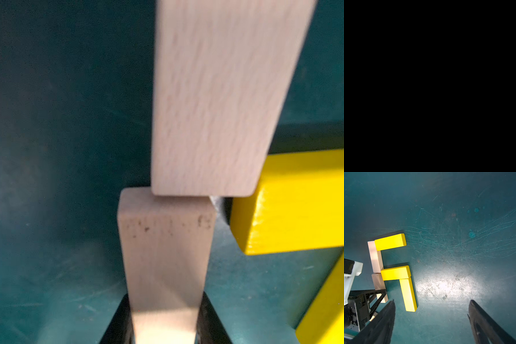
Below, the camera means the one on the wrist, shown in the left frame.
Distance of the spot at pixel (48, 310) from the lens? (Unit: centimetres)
about 9.4 cm
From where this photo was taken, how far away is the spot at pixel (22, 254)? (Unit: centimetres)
about 7.4 cm
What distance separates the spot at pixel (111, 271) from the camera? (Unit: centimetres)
about 8.4 cm
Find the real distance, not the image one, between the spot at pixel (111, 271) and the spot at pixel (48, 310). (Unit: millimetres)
about 45 mm
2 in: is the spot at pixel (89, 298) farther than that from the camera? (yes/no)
yes
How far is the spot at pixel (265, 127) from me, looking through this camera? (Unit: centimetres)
about 4.7 cm
